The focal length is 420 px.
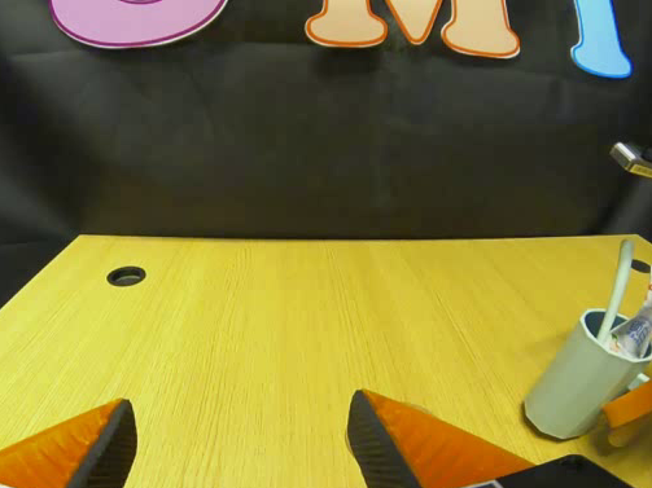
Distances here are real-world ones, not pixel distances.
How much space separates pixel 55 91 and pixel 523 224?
81.4 centimetres

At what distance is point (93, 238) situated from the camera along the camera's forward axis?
0.587 m

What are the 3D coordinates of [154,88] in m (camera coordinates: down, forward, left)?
(-0.239, 0.486, 0.223)

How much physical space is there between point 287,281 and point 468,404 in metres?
0.291

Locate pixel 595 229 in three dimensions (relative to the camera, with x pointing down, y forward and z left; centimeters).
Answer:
(-2.6, 77.1, -59.8)

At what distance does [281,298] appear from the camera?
0.500 m

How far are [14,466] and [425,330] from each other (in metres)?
0.430

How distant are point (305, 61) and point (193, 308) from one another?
394mm

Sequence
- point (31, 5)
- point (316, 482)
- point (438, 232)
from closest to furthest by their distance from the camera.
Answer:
point (316, 482)
point (31, 5)
point (438, 232)

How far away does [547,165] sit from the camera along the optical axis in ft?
2.179

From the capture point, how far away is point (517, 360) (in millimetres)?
405

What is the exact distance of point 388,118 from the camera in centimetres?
58.0

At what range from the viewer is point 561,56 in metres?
0.574

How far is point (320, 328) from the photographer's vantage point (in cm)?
45.0

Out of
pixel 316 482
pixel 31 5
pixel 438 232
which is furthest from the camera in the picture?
pixel 438 232

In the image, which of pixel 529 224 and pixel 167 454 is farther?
pixel 529 224

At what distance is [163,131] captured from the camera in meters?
0.520

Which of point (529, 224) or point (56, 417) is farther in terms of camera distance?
point (529, 224)

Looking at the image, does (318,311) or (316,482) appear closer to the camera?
(316,482)

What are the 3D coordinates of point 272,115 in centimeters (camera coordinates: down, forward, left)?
(-20.1, 54.5, 6.9)

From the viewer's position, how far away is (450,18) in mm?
521

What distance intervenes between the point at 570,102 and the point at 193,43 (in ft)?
2.098

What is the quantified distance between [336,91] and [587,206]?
583 millimetres
